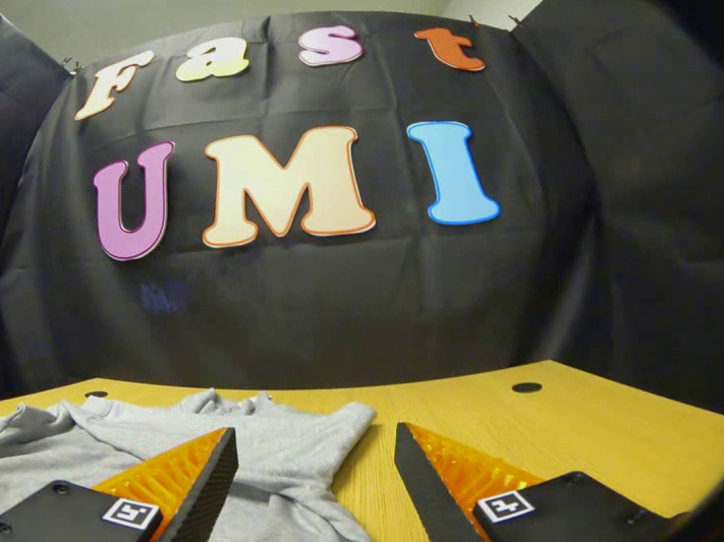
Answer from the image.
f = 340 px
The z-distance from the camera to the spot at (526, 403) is 17.3 in.
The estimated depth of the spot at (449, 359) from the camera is 25.8 in.
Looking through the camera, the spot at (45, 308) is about 24.7 in away.
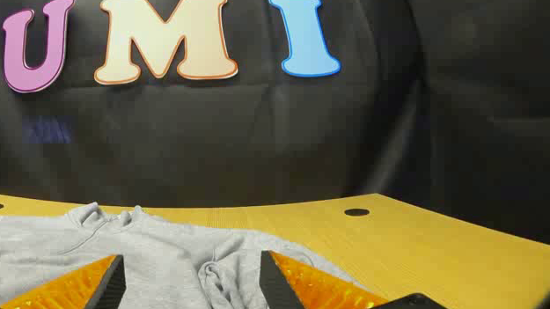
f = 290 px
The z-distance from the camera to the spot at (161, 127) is 25.3 in.
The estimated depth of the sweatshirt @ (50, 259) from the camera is 10.2 in.
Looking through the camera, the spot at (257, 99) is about 27.1 in away.
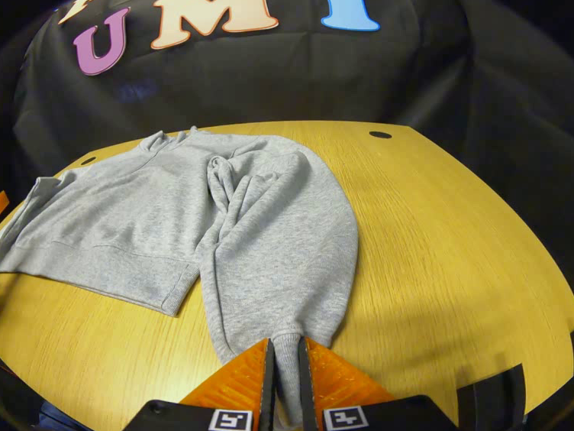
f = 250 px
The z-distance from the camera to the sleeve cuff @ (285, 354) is 4.6 in.
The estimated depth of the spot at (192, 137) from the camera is 20.4 in.
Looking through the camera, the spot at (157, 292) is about 7.5 in away.
